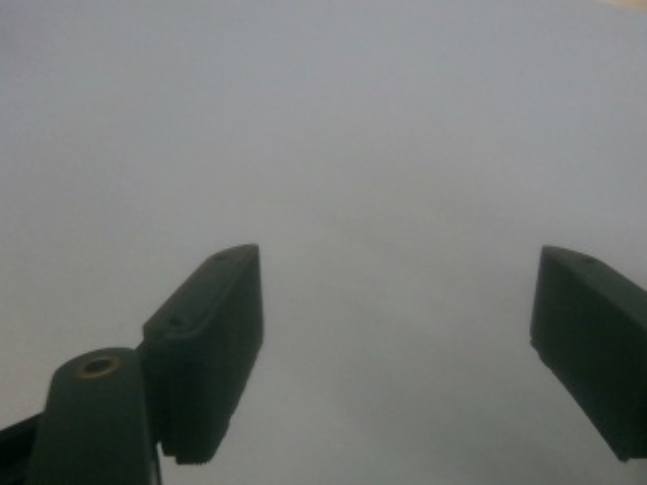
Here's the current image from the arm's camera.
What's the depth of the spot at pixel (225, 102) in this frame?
The camera's distance to the spot at pixel (225, 102) comes out to 25.5cm.
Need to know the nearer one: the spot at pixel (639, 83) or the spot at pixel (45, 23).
Between the spot at pixel (639, 83) and the spot at pixel (45, 23), the one that comes first in depth is the spot at pixel (639, 83).
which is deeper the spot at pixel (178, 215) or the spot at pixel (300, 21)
Of the two, the spot at pixel (178, 215) and the spot at pixel (300, 21), the farther is the spot at pixel (300, 21).
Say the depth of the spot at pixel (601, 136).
Along the camera's viewing axis, the spot at pixel (601, 136) is 20.8cm out.
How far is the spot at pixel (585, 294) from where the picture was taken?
Relative to the camera, the spot at pixel (585, 294) sits at a depth of 7.8cm.
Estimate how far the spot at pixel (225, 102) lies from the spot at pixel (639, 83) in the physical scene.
The spot at pixel (639, 83) and the spot at pixel (225, 102) are 23.0cm apart.
